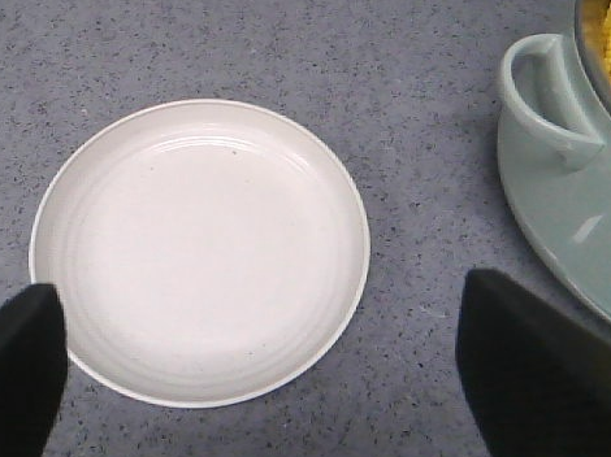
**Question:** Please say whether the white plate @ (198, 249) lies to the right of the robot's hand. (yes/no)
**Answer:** No

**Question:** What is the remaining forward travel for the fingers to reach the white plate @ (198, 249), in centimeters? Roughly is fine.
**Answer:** 24

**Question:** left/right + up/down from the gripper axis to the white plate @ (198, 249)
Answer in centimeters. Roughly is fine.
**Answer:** left by 3, then down by 12

